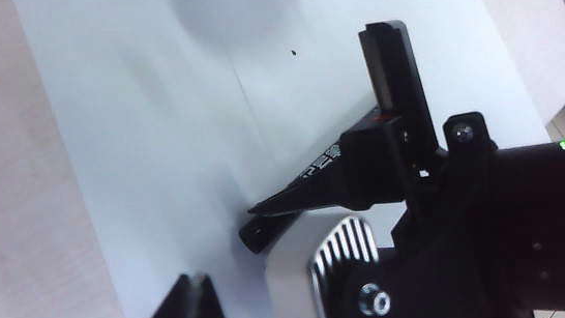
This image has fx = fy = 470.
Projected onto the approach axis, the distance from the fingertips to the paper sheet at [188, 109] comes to 0.157 meters.
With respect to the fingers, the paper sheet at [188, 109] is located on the left.
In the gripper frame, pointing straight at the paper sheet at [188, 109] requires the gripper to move down.
